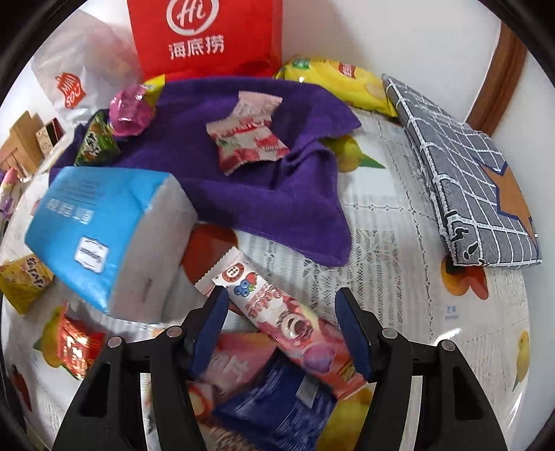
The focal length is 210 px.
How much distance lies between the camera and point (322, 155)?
0.479 ft

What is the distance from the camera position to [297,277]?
13.9cm

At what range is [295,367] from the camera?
0.306ft

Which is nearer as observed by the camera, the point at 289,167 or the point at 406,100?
the point at 289,167

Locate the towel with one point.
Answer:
(243,180)

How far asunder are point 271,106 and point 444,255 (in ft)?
0.763

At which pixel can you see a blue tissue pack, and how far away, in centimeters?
[97,229], 8.2 centimeters

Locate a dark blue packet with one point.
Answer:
(278, 416)

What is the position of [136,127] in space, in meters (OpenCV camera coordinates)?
(-0.166, -0.124, 0.179)

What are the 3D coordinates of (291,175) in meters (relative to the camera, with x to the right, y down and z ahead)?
(0.007, -0.042, 0.143)

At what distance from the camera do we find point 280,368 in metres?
0.091

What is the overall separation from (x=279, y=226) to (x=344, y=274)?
0.181ft

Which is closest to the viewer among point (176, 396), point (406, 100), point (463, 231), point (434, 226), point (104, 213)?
point (176, 396)

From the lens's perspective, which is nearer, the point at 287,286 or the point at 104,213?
the point at 104,213

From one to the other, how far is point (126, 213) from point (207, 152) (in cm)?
12.1

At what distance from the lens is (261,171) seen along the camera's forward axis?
0.169 metres

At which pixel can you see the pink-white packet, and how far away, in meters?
(246, 135), 0.168 meters

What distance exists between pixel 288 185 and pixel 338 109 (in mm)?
146

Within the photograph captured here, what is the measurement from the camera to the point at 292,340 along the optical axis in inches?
3.65

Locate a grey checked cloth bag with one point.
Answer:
(465, 173)

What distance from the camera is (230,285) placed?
12.2 centimetres

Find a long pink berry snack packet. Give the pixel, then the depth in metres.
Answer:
[278,312], 0.099 metres

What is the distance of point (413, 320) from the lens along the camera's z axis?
12.3cm
